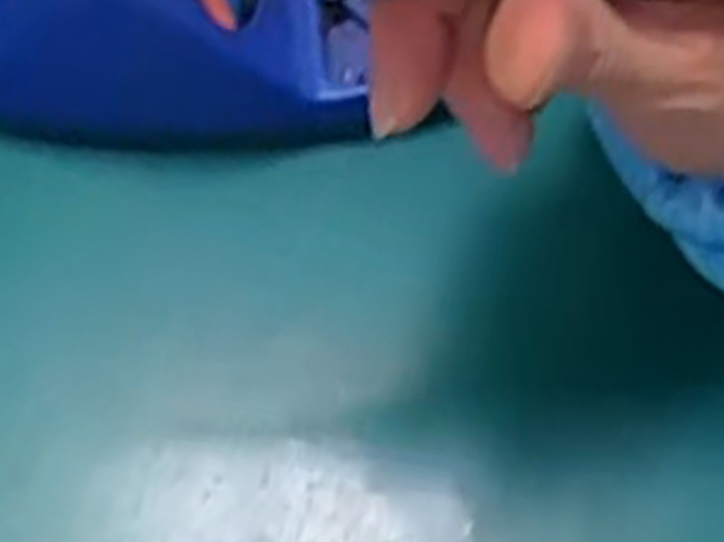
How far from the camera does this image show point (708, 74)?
0.262 metres

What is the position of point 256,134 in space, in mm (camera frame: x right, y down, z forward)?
(-28, -36, 400)

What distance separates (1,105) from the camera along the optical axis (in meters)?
0.395

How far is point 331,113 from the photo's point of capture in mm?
394

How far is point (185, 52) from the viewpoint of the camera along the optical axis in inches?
14.95

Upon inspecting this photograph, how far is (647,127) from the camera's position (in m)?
0.275

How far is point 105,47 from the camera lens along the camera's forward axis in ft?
1.247

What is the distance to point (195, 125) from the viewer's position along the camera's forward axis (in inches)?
15.60

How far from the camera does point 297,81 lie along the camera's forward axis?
0.387 metres

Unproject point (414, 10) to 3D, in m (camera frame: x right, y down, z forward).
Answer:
(0.009, -0.045, 0.254)

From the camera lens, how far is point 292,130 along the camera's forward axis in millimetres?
399
